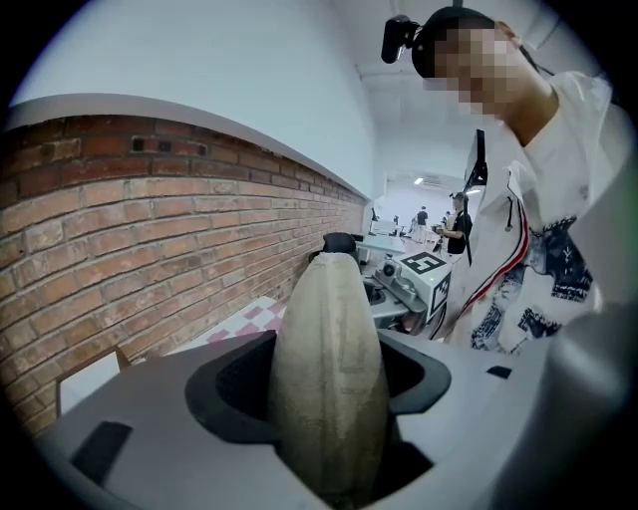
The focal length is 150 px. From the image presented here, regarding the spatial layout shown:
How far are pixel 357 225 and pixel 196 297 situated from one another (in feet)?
7.93

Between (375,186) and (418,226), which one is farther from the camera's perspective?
(418,226)

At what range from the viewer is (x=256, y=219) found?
0.62 metres

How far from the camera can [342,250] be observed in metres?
1.03

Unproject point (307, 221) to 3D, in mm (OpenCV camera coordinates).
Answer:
(-71, -255, 1017)

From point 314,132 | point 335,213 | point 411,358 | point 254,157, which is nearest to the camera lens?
point 411,358

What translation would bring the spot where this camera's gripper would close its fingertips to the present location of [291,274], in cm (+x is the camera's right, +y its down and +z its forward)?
(-17.8, 5.0, 85.3)

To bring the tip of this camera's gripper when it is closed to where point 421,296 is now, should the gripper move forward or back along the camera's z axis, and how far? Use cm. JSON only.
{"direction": "forward", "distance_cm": 6.0}

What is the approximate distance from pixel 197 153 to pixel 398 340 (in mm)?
608

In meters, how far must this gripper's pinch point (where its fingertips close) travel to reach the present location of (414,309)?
0.13

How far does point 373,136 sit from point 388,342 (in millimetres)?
2732

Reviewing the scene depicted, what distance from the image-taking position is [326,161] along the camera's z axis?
79.0 cm

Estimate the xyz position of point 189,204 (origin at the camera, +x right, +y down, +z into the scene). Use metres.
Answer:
(-0.384, -0.163, 0.359)

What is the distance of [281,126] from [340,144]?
660mm

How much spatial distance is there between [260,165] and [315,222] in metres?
0.62

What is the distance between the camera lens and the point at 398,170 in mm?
2419

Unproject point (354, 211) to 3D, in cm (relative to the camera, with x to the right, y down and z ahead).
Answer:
(54.2, -69.8, 214.7)

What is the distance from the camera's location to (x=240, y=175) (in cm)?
49.3

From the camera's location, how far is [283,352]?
0.09m

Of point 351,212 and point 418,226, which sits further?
point 418,226

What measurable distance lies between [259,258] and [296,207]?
0.39 metres

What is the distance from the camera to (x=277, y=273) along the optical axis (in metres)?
0.83

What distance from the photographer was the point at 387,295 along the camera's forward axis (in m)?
0.20

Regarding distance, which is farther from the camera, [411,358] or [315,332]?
[315,332]

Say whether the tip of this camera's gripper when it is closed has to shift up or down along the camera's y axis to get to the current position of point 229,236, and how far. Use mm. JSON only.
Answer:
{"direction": "up", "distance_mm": 136}

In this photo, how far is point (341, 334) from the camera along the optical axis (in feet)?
0.27

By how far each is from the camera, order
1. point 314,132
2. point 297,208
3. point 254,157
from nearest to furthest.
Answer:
point 254,157 < point 314,132 < point 297,208
